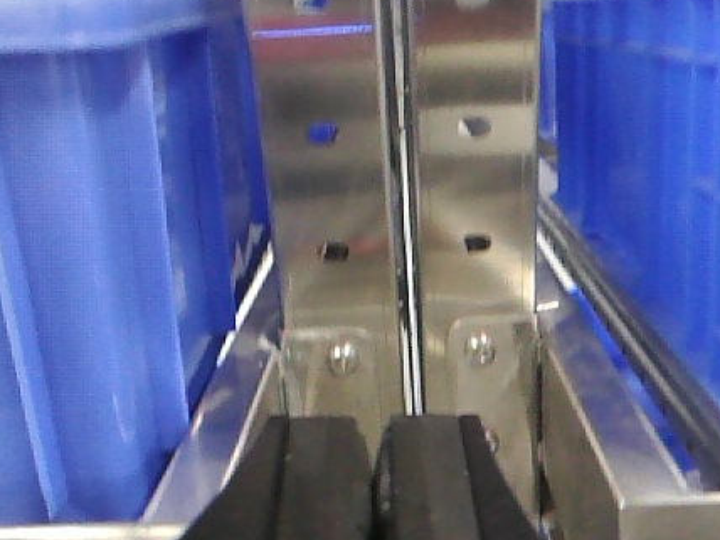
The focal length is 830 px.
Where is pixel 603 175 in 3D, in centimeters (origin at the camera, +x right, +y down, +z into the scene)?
(14.4, -5.6, 49.4)

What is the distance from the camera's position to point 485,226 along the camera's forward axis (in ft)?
1.090

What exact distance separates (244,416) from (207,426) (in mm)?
14

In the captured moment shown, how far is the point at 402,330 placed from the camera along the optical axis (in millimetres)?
359

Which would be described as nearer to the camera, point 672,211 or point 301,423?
point 301,423

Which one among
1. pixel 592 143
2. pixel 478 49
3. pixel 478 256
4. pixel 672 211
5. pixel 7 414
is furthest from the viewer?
pixel 592 143

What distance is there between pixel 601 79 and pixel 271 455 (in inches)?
16.74

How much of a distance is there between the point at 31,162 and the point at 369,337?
16.2 centimetres

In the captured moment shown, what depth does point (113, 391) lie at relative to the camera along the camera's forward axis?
0.865ft

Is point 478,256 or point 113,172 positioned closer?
point 113,172

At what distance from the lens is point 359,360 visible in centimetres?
35.3

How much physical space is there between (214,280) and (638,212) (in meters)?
0.219

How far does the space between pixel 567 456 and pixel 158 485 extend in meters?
0.151

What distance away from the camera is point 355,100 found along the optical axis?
303mm

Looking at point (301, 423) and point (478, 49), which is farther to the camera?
point (478, 49)

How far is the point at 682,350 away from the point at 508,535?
0.308 meters

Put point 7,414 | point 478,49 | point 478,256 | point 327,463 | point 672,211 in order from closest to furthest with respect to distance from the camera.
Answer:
point 327,463, point 7,414, point 478,49, point 478,256, point 672,211

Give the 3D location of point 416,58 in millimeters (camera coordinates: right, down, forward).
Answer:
(20, -78, 300)

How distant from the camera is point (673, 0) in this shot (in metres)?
0.340

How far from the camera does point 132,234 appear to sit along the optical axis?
0.264 metres

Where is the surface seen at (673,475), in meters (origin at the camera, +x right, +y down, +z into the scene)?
(0.095, 0.062, 0.258)

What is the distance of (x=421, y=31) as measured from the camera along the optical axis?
29.6 cm

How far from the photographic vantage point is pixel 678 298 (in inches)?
14.87
